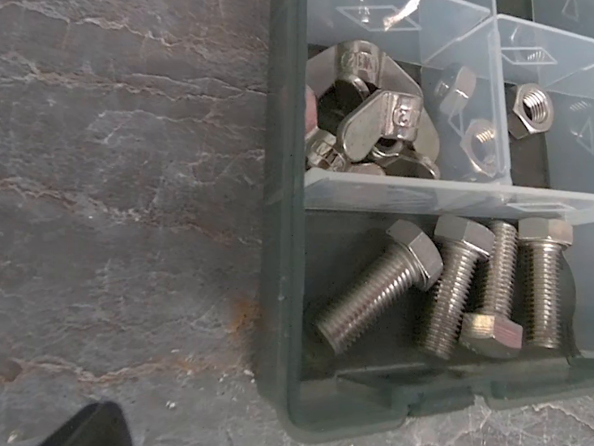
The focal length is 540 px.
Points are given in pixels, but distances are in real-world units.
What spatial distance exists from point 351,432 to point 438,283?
74 mm

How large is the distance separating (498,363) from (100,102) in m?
0.175

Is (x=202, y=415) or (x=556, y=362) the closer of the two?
(x=202, y=415)

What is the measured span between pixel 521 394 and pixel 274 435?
3.35 inches

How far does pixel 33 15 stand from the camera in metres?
0.194

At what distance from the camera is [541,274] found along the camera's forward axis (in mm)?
227

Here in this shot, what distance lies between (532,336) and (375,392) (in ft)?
0.289

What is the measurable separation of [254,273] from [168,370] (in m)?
0.039

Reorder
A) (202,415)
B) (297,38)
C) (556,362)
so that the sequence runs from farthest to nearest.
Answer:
(556,362)
(202,415)
(297,38)

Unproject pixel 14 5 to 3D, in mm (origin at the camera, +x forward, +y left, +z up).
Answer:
(193, 93, 70)

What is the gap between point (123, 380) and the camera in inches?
7.54

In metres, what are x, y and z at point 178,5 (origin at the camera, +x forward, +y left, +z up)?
(0.209, 0.044, 0.079)

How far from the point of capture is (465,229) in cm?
20.8

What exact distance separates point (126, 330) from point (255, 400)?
0.048m

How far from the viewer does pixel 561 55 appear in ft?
0.707

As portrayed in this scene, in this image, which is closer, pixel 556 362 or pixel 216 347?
pixel 216 347

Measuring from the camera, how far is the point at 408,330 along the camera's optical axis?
0.723 ft

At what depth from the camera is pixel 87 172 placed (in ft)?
0.638

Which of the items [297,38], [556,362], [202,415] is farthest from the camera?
[556,362]

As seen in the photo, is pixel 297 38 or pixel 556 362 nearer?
pixel 297 38

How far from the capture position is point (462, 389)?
176 millimetres

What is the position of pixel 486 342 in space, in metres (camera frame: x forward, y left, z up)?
(0.210, -0.075, -0.042)

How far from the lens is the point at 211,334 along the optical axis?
0.201 metres
